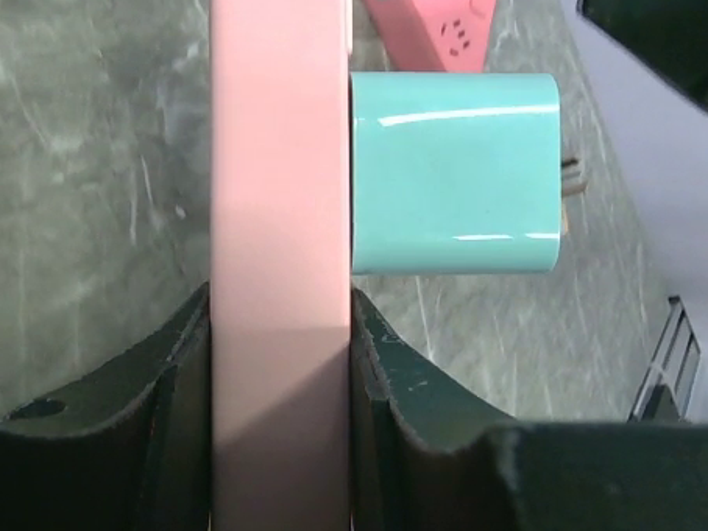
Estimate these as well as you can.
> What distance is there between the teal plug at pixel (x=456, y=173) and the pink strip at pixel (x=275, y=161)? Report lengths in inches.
Around 1.4 inches, point to point.
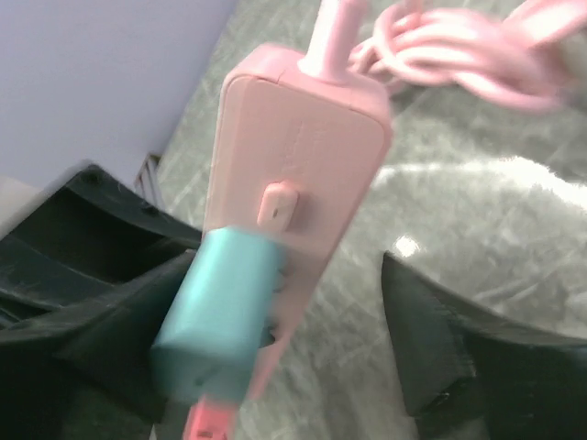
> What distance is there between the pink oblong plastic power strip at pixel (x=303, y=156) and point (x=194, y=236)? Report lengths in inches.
Around 4.0 inches, point to point.
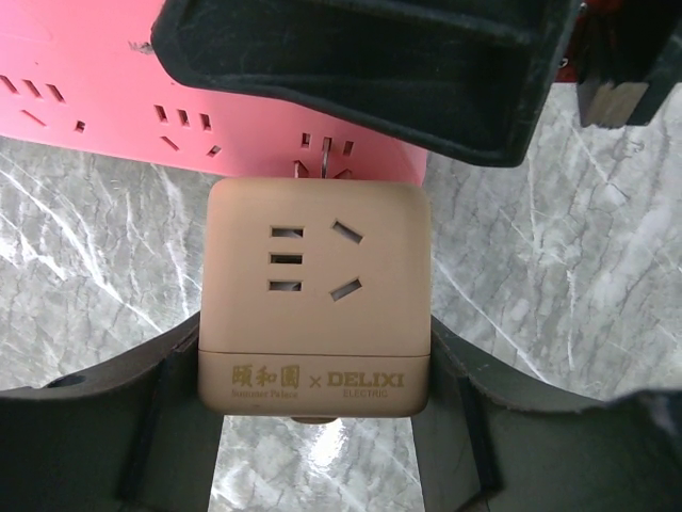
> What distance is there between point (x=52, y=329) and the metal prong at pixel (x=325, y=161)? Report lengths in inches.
Around 5.4 inches, point to point.
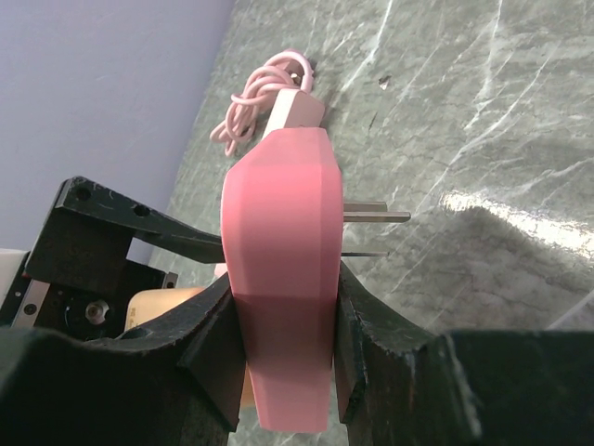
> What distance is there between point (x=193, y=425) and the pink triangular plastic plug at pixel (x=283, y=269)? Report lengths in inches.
Around 1.6 inches, point to point.
